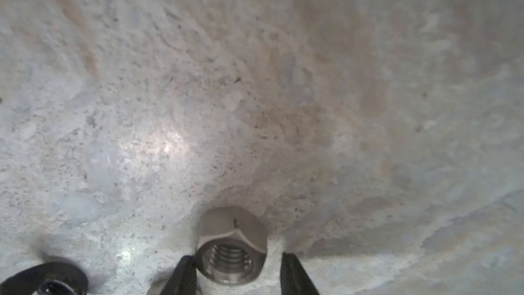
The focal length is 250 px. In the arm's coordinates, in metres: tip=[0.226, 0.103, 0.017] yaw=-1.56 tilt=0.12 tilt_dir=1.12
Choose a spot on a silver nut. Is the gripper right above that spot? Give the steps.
Silver nut: pixel (233, 235)
Where the gripper would land: (235, 270)
Offset right in the picture ≈ -0.001 m
Offset up in the picture ≈ 0.018 m
Picture right, in the arm's axes = (cos(yaw), sin(yaw)) = (cos(-1.56), sin(-1.56)) = (0.011, -1.000)
Picture up, in the arm's axes = (-sin(yaw), cos(yaw)) = (1.000, 0.011)
Move = offset right × picture right + offset up × picture up = -0.001 × (0.011, -1.000) + 0.018 × (1.000, 0.011) = (0.018, 0.001) m
Target = tip + move = (0.226, 0.103) + (0.018, 0.001) = (0.244, 0.104) m
Length of the move = √(0.018² + 0.001²) = 0.018 m
Lined up (within 0.02 m)? 0.018 < 0.02, so yes
